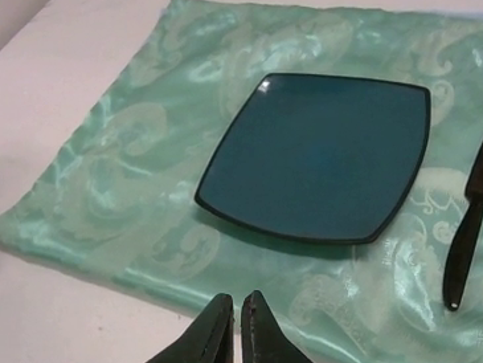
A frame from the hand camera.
**Question:** To centre the plate at (316, 162) in view, should the wrist camera pan right or left?
**Answer:** right

**Question:** Would you be wrong to say the knife at (479, 186) is in neither the centre nor the left of the picture?
**Answer:** no

